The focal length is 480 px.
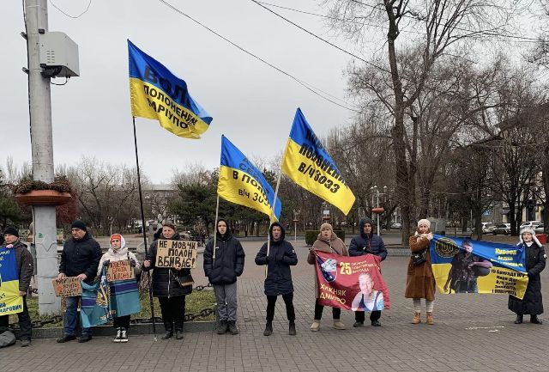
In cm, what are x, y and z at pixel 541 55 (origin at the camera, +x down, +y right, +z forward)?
(-599, 1228, 2220)

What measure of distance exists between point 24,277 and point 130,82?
3474mm

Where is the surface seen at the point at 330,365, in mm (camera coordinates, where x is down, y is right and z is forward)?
(2244, 703, 6047)

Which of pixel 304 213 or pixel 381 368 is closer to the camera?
pixel 381 368

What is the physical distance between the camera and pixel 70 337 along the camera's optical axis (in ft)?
24.1

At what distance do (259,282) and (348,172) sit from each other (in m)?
31.2

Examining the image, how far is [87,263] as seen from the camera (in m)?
7.49

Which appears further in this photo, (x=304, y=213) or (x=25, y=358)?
(x=304, y=213)

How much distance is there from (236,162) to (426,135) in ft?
59.8

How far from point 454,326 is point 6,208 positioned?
43.0 meters

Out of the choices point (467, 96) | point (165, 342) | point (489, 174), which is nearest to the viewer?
point (165, 342)

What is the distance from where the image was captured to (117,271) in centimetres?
745

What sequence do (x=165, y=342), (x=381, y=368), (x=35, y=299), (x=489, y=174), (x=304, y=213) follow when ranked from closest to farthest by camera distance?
(x=381, y=368)
(x=165, y=342)
(x=35, y=299)
(x=489, y=174)
(x=304, y=213)

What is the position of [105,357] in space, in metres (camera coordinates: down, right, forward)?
(2.30, -2.27, 6.48)

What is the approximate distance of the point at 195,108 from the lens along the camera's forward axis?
8664 mm

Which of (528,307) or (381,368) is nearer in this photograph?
(381,368)

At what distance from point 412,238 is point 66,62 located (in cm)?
679

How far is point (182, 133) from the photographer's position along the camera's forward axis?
8531 millimetres

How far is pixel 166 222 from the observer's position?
8141mm

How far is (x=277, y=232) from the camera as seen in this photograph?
780 centimetres

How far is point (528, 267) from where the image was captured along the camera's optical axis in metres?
8.44

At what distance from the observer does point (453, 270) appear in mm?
8500

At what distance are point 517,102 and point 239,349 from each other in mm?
23925
